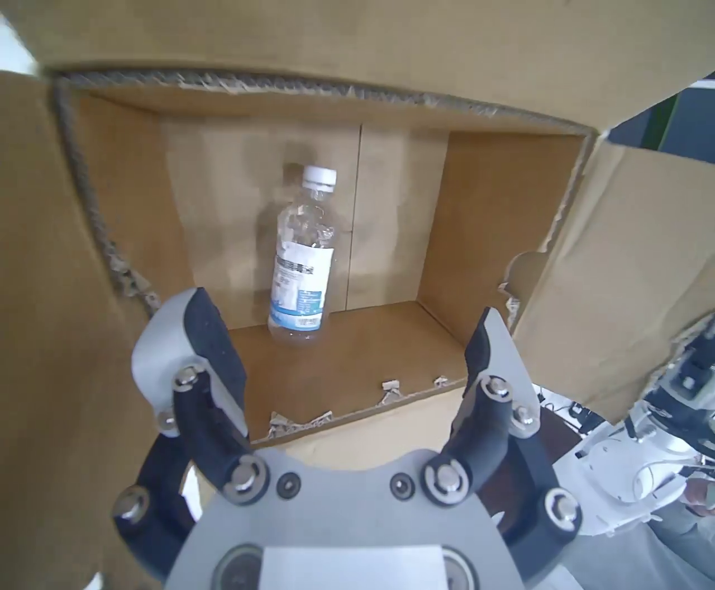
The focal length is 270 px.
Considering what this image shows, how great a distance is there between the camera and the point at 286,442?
21.1 centimetres

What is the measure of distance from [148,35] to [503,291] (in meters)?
0.292

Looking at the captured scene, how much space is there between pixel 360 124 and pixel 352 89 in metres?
0.174

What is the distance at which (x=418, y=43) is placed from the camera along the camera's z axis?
92mm

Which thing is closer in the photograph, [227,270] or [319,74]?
[319,74]

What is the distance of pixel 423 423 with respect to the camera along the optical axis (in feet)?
0.845

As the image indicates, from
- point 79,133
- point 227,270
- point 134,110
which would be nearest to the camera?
point 79,133

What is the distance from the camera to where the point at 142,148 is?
0.530ft

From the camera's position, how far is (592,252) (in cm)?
20.4

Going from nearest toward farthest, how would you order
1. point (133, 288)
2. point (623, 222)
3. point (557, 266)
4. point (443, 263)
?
point (133, 288), point (623, 222), point (557, 266), point (443, 263)

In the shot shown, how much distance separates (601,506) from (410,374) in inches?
13.61

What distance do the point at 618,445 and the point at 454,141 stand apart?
0.418m

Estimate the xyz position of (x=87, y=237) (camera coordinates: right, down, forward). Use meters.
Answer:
(-0.102, -0.023, 0.099)

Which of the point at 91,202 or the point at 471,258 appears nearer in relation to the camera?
the point at 91,202

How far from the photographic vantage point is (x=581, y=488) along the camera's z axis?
34.8 centimetres

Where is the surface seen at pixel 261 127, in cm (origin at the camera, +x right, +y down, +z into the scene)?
(-7.6, -15.1, 23.2)

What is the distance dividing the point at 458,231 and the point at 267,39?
27.2 centimetres

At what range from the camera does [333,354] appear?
296mm

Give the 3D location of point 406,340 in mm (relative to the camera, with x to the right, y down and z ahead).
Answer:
(72, 53, 323)

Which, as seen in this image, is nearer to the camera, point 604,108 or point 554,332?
point 604,108

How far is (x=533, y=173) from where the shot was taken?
216 millimetres

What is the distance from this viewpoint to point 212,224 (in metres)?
0.258

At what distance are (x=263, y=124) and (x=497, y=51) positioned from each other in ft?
0.646
